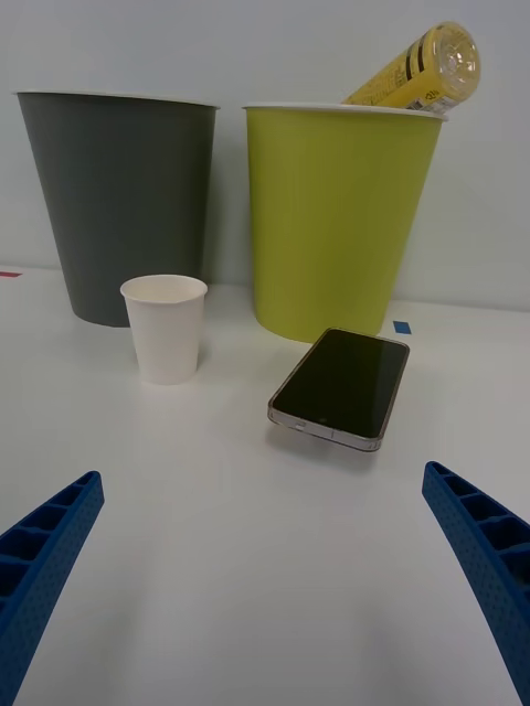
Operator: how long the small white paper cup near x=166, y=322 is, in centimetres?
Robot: Approximately 10.0 centimetres
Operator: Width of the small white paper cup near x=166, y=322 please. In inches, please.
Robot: Approximately 2.3 inches
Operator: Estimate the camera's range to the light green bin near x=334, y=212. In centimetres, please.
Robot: Approximately 40.5 centimetres
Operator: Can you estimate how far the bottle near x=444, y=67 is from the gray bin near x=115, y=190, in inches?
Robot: Approximately 11.9 inches
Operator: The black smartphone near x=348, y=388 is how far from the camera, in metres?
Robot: Approximately 0.325 metres
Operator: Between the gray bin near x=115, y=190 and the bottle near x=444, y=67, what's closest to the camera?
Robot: The bottle
